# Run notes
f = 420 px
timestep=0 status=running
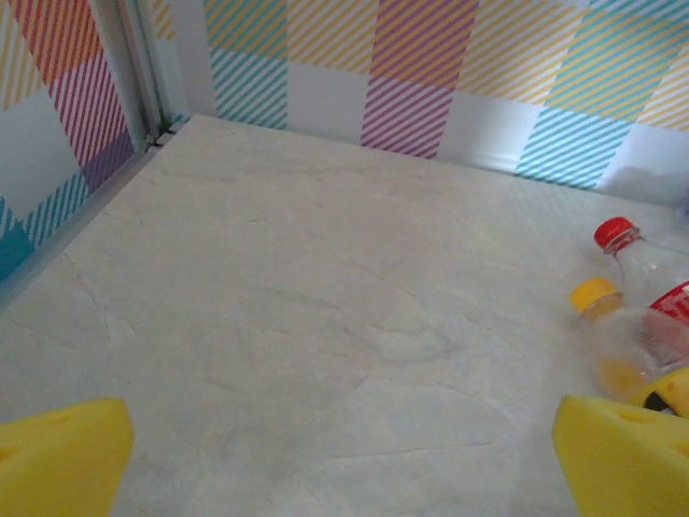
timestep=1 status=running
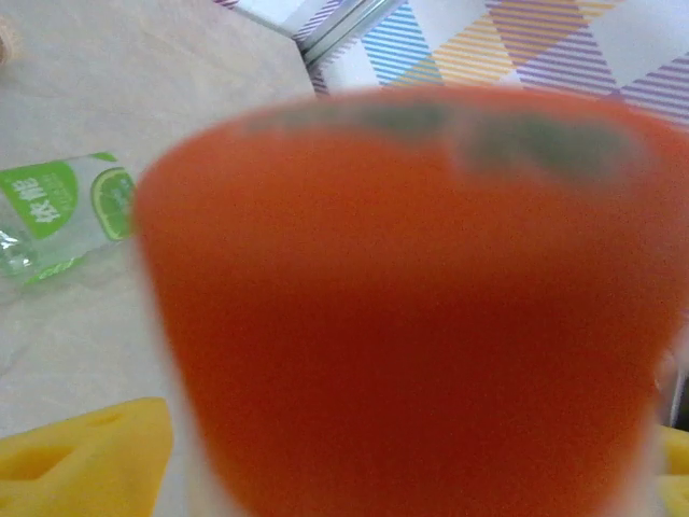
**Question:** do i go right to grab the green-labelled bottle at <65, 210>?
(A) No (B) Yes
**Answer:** A

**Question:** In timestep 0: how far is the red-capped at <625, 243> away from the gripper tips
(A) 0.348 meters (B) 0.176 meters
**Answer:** A

